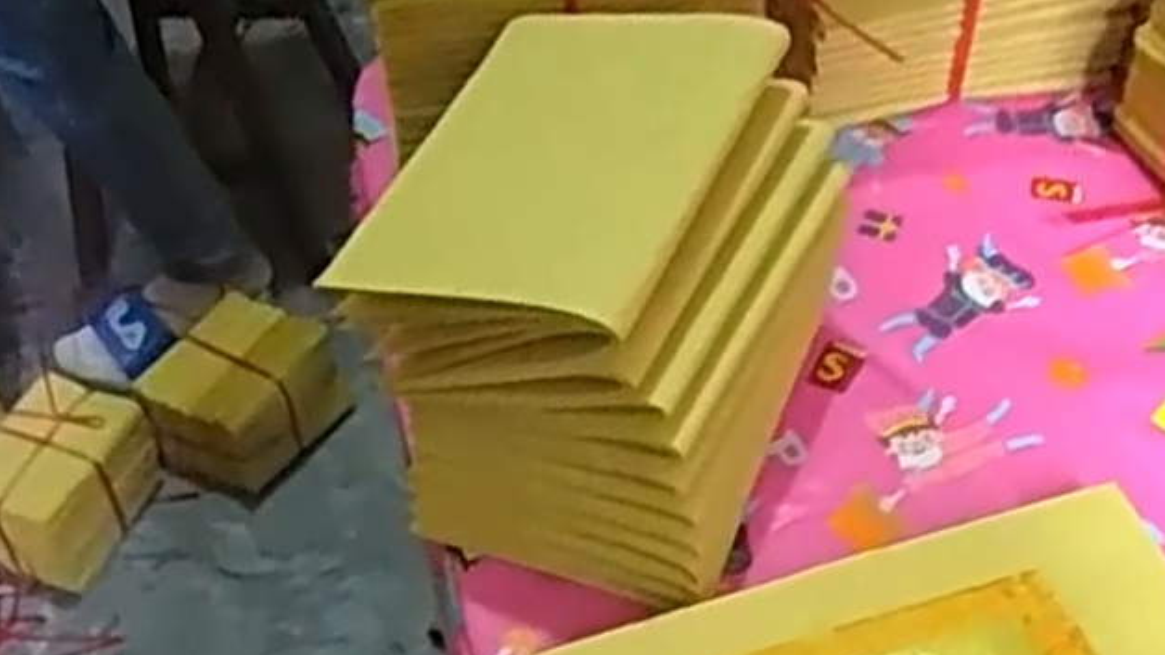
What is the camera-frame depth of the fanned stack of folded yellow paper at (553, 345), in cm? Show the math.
Opposite edges: (649, 12), (649, 604)
Physical size parallel to the image plane ≈ 22.5 cm
Size in the image = 604 - 12 = 592 px
Focal length ≈ 1390 px
Distance from the camera = focal length × physical size / size in the image = 1390 × 22.5 / 592 = 52.8 cm
